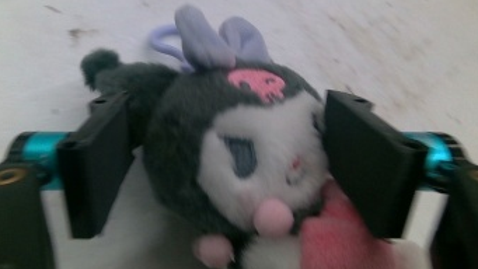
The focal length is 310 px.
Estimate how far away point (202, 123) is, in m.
0.084
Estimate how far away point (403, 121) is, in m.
0.158
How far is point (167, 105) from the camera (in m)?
0.089
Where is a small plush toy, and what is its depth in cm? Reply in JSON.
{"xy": [226, 115], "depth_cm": 8.4}
